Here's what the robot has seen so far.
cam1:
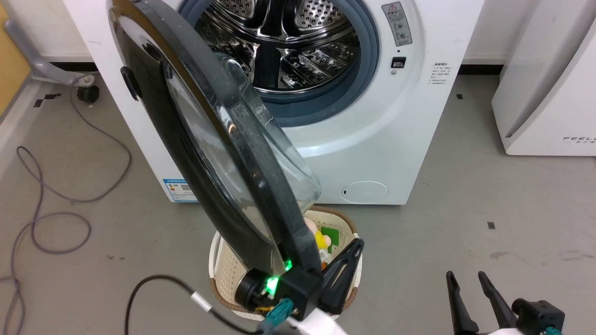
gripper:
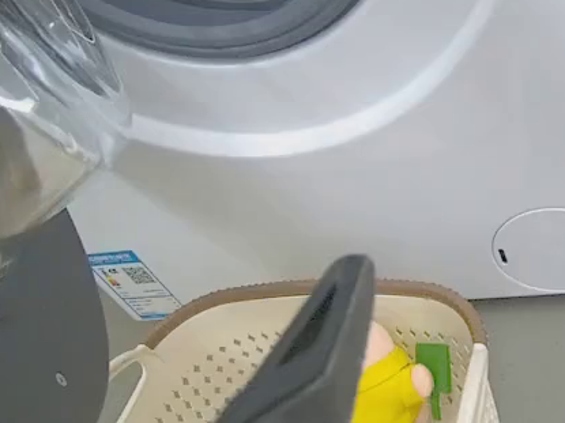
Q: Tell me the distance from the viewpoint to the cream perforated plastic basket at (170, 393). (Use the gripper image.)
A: 0.602 m
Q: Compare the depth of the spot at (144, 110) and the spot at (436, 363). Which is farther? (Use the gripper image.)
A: the spot at (144, 110)
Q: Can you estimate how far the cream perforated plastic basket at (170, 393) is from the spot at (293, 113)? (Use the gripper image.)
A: 0.253 m
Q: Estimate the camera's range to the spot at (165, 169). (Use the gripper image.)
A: 0.625 m
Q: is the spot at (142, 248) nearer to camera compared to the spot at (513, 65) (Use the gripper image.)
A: no
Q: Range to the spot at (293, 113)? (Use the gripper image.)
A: 0.553 m
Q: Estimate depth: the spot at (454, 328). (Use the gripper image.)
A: 0.479 m
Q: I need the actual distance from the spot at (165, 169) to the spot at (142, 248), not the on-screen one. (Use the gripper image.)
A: 0.126 m
